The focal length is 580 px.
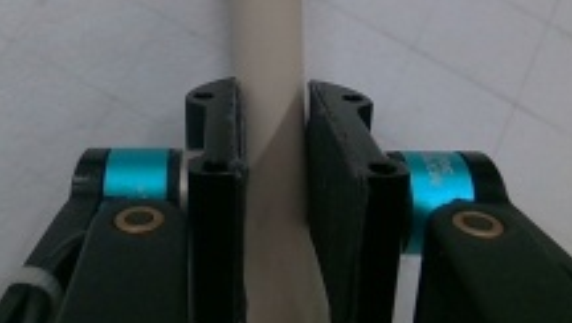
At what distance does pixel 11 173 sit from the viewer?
106 millimetres

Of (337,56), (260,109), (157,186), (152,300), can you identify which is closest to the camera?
(152,300)

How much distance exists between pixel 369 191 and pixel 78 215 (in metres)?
0.04

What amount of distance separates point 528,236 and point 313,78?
0.05 metres

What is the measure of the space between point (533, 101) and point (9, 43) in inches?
4.32

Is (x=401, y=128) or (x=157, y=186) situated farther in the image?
(x=401, y=128)

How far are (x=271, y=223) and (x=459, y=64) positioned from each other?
5.7 cm

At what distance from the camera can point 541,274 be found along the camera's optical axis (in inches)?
2.53

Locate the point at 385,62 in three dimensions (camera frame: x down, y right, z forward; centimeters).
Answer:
(-2.1, 2.0, 12.2)

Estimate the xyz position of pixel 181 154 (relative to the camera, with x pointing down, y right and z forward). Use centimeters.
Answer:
(-0.1, -1.5, 7.9)

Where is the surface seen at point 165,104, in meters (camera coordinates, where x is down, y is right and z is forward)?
(-0.011, -0.024, 0.113)

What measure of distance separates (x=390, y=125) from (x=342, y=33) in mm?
22

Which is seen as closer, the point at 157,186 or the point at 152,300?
the point at 152,300

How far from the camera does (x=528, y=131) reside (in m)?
0.13

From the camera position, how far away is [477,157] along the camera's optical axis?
8.3 centimetres

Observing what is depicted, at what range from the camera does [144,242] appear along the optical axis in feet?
0.21

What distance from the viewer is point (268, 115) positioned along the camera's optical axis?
9.8 centimetres

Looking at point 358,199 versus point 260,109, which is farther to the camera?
point 260,109

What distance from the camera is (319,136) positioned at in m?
0.09

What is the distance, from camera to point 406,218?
0.08 metres

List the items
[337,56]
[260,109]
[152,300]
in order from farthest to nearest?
[337,56] > [260,109] > [152,300]

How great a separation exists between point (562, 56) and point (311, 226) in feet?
0.24

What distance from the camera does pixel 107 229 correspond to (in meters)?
0.07
